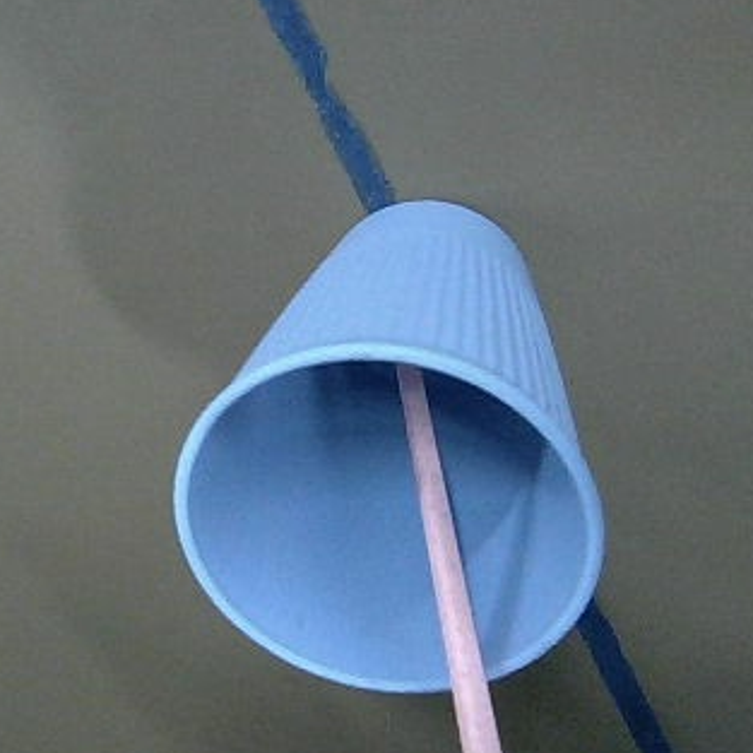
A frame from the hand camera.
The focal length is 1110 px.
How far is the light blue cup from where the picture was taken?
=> 25.7 cm
